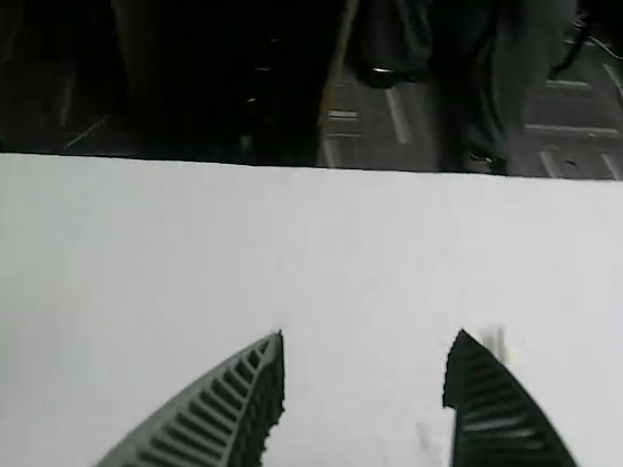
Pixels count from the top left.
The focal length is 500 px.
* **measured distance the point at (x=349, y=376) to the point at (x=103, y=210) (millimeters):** 233
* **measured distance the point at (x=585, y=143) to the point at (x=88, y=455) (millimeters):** 1550
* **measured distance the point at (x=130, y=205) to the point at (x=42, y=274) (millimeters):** 84
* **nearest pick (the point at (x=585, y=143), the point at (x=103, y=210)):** point at (x=103, y=210)
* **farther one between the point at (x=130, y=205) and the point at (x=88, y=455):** point at (x=130, y=205)
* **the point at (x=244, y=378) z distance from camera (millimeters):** 111
